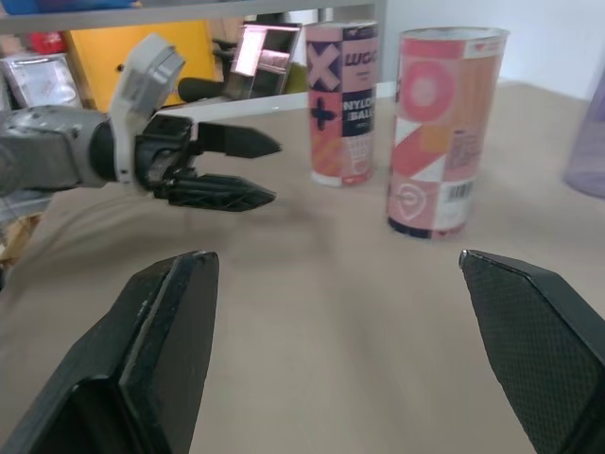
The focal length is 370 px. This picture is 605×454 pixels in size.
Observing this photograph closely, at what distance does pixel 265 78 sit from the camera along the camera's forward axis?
94.9cm

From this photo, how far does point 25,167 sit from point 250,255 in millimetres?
184

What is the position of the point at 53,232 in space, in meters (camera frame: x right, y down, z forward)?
(-0.223, 0.004, 0.329)

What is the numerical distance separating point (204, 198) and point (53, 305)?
0.409 feet

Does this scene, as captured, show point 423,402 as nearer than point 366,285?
Yes

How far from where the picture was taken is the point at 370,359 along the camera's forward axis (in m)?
0.201

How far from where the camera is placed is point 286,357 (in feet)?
0.672

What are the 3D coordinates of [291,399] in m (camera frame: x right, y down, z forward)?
(-0.006, 0.085, 0.184)

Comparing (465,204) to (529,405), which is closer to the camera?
(529,405)

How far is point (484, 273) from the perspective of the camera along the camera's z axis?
0.091m

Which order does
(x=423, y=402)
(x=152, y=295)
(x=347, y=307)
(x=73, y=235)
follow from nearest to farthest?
(x=152, y=295), (x=423, y=402), (x=347, y=307), (x=73, y=235)

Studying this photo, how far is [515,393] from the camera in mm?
77

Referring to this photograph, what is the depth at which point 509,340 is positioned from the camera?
79 millimetres

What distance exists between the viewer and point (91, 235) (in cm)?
32.1

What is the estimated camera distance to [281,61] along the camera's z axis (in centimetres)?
91.5

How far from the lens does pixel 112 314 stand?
2.51 inches

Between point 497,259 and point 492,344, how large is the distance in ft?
0.066

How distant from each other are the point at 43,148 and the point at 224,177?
136mm

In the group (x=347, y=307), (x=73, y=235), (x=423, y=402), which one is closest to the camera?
(x=423, y=402)

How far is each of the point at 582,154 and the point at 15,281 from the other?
489 millimetres

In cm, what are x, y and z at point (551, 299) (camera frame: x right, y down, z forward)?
(4.6, 1.3, 6.8)

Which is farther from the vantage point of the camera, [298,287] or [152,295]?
[298,287]

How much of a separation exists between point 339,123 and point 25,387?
0.296m
